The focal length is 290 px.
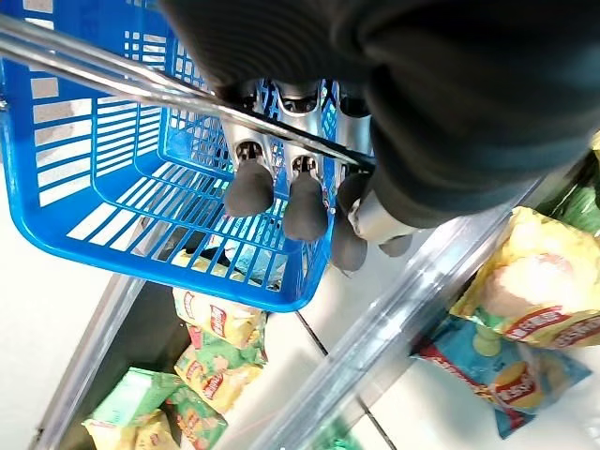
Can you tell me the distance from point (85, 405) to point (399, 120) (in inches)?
38.56

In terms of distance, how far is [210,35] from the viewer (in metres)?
0.068

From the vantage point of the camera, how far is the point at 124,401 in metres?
0.762

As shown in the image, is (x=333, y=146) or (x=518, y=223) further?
(x=518, y=223)

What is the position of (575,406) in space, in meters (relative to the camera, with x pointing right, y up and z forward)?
(0.351, -0.214, 0.385)

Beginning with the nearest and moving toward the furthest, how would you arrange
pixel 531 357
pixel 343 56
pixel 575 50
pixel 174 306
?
pixel 575 50 < pixel 343 56 < pixel 531 357 < pixel 174 306

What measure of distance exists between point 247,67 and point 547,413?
54.4cm

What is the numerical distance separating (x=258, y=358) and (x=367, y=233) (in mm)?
698

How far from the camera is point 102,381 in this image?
0.707 metres

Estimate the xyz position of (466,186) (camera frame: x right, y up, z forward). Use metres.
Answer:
(0.035, 0.013, 0.065)

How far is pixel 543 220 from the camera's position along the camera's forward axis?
0.828ft

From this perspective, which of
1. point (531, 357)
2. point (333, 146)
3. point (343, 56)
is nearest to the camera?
point (343, 56)

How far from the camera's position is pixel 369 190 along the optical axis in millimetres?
94

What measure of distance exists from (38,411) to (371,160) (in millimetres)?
1252

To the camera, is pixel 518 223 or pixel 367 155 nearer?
pixel 367 155

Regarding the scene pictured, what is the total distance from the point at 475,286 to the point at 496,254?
2.01 inches

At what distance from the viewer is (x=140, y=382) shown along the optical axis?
736 millimetres

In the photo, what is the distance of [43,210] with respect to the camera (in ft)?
0.711

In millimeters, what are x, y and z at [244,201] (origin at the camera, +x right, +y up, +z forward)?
(-25, 16, 116)

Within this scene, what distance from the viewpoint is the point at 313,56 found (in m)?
0.067

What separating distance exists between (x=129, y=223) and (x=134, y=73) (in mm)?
221

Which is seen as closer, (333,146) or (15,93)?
(333,146)

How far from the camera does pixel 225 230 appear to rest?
0.333 meters
